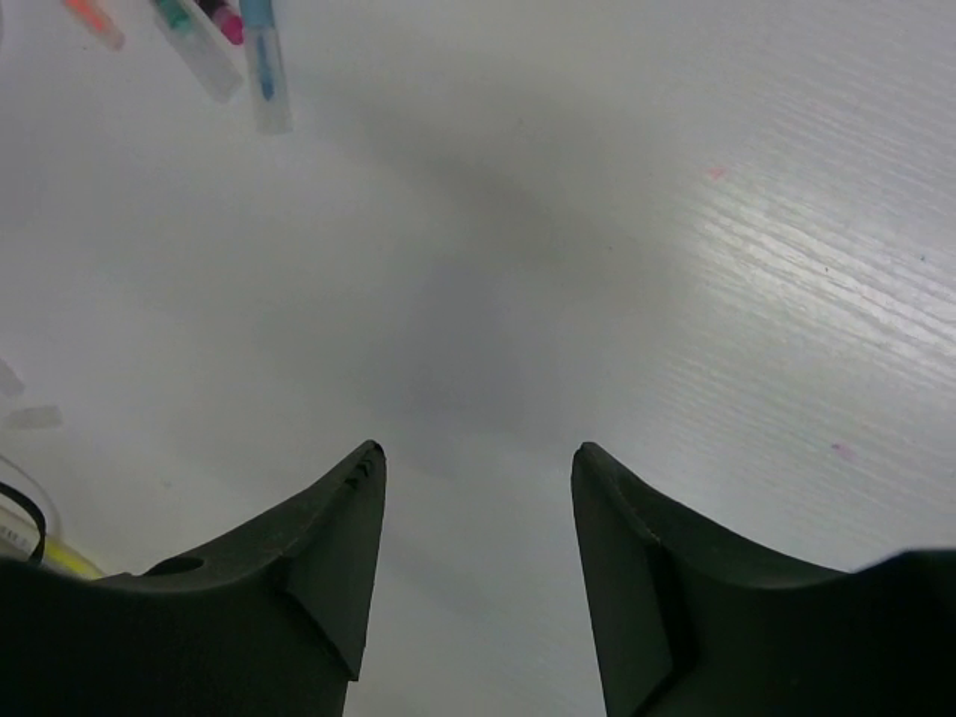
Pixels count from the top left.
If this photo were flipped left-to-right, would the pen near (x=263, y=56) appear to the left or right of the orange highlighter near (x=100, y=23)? left
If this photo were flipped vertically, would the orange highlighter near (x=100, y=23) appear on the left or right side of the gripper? left
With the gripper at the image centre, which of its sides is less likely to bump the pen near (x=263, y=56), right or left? right
